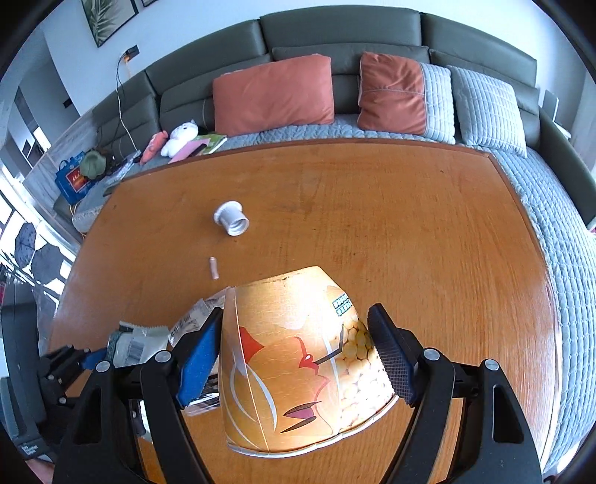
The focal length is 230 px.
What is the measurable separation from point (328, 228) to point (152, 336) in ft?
0.613

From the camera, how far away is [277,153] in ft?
0.979

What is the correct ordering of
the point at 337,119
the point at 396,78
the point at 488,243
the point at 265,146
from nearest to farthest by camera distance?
1. the point at 488,243
2. the point at 265,146
3. the point at 396,78
4. the point at 337,119

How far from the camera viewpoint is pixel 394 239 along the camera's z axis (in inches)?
7.65

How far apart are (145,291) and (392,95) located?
90.0cm

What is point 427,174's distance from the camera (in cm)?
23.2

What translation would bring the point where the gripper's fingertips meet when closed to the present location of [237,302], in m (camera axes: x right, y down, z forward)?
(-0.029, -0.013, -0.030)

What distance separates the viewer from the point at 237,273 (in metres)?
0.205

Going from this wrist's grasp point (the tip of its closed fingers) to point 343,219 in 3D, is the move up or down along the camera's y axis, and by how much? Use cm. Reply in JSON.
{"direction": "up", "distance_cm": 6.8}

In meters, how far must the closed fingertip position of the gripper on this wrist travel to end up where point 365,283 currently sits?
0.073

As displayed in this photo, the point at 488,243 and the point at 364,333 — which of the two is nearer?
the point at 364,333

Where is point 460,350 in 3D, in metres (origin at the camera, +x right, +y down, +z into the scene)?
(0.125, 0.076, 0.131)

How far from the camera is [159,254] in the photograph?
0.782 feet

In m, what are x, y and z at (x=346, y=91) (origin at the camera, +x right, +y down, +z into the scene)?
(0.195, -0.657, 0.752)

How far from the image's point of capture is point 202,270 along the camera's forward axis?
214 millimetres

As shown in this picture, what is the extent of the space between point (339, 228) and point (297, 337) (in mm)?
138

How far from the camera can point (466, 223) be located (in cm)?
18.8

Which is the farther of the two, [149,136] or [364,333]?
[149,136]

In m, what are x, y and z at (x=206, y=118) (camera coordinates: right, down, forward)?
(-0.455, -0.661, 0.927)

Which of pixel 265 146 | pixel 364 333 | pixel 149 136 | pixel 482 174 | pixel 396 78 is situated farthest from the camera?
pixel 149 136

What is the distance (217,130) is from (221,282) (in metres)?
0.957

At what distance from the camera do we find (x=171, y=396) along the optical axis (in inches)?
2.03

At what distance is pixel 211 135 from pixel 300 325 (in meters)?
1.059

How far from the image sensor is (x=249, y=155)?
31.1cm

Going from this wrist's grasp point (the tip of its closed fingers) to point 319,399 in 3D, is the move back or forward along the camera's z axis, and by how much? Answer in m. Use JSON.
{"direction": "back", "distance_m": 0.045}

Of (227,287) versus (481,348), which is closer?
(481,348)

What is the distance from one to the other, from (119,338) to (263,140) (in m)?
0.842
